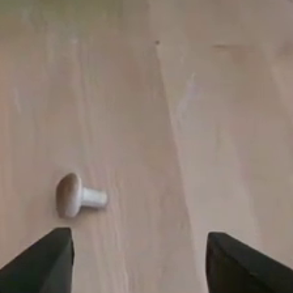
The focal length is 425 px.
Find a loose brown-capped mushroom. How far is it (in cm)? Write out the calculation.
Location: (74, 195)
Edge pixels: (57, 195), (107, 195)
Span in the image = 107 - 57 = 50 px
Real span ≈ 3.6 cm
Depth = focal length · real span / span in the image = 425 · 3.6 / 50 = 30.6 cm
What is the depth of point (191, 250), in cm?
29.0
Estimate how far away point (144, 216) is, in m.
0.30
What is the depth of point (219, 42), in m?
0.37
